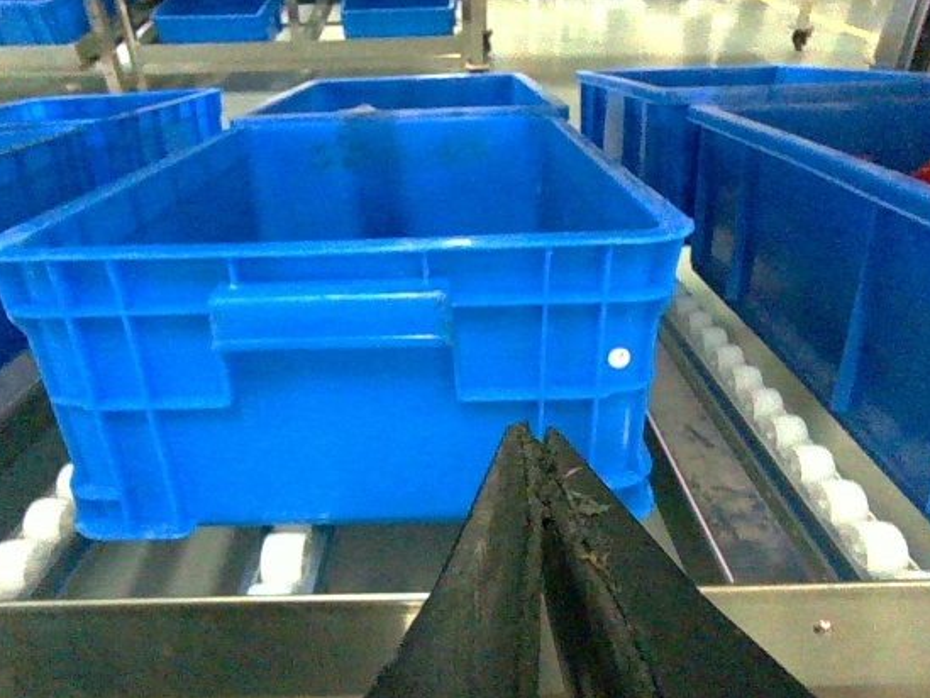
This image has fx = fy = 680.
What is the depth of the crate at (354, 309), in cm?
30.8
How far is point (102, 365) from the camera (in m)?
0.314
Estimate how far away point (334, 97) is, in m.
1.094
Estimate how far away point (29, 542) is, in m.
0.374
